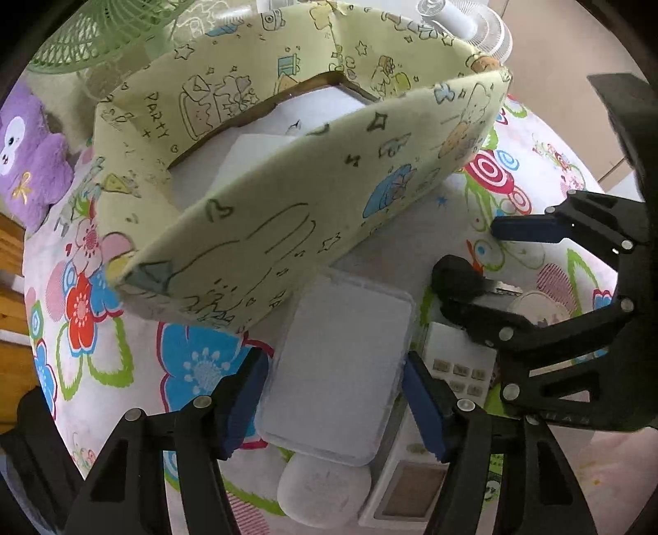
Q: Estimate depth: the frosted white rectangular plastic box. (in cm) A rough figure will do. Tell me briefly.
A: The depth is 10 cm.
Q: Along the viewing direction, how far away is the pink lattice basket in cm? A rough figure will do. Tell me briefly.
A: There isn't a pink lattice basket in this view.
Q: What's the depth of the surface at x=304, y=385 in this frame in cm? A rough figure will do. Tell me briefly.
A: 10 cm from the camera.
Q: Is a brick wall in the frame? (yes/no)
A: no
